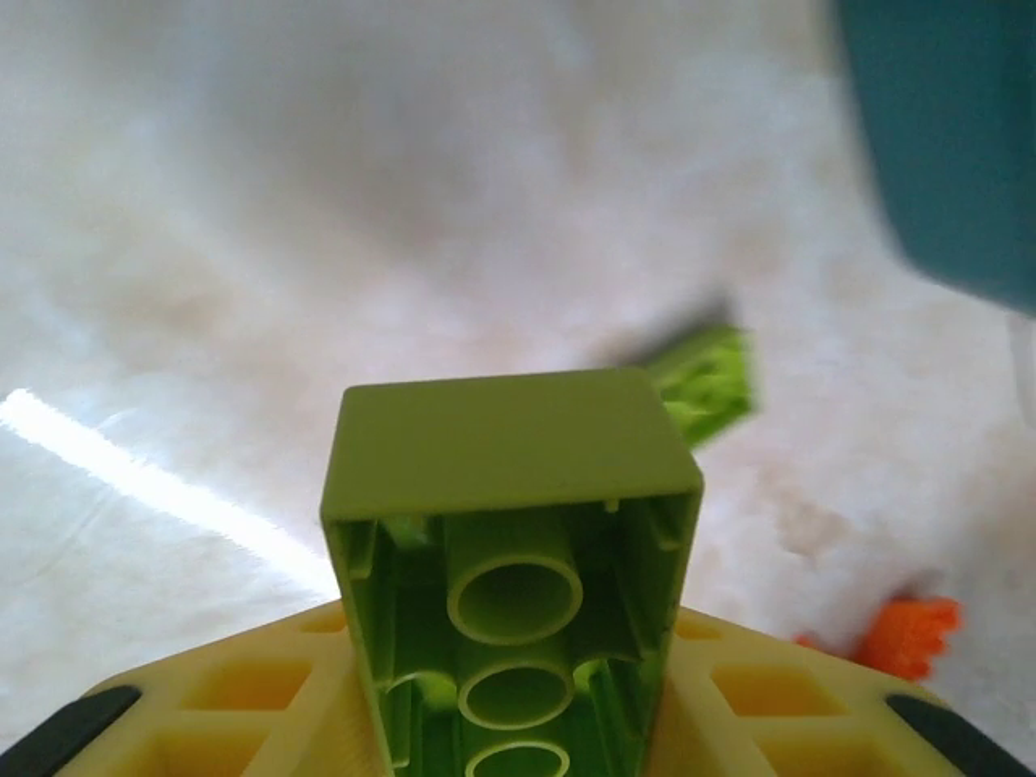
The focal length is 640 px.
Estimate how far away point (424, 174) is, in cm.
14.4
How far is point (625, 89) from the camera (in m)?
0.15
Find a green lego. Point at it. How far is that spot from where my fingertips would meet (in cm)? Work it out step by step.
Where the fingertips would meet: pixel (512, 626), depth ≈ 9.4 cm
Green lego: pixel (570, 476), depth ≈ 5.7 cm
Forward = object depth - fingertip depth = 5.7 - 9.4 = -3.7 cm
Right of the fingertips ≈ 0.5 cm
Down from the fingertips ≈ -2.7 cm
Straight-line distance = sqrt(forward^2 + right^2 + down^2) = sqrt((-3.7)^2 + 0.5^2 + (-2.7)^2) = 4.6 cm
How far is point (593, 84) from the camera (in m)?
0.15
